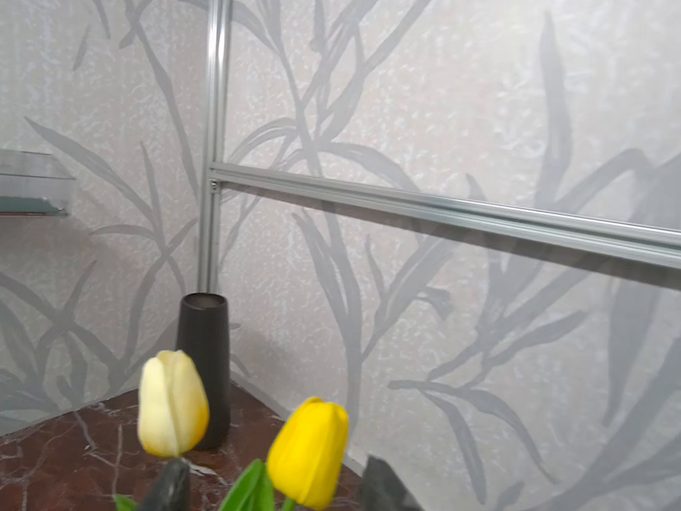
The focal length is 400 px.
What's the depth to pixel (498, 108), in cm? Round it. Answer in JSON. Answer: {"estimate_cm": 50}
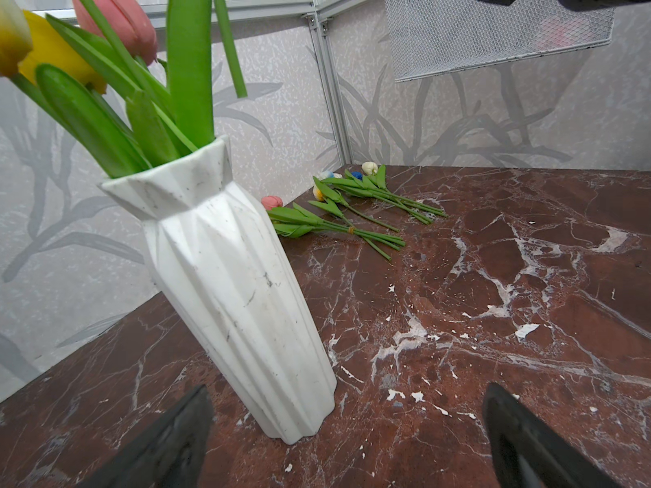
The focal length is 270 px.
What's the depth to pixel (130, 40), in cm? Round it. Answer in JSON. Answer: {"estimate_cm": 17}
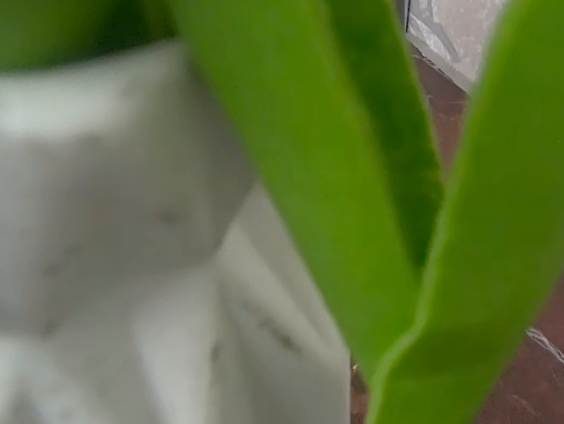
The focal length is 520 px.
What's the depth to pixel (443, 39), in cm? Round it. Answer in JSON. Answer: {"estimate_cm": 65}
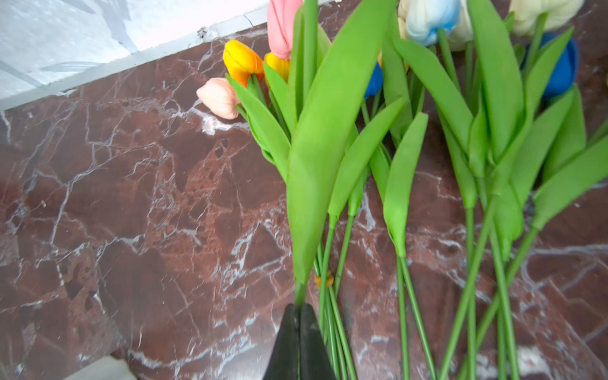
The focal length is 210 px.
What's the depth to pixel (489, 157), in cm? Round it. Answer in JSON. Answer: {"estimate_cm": 15}
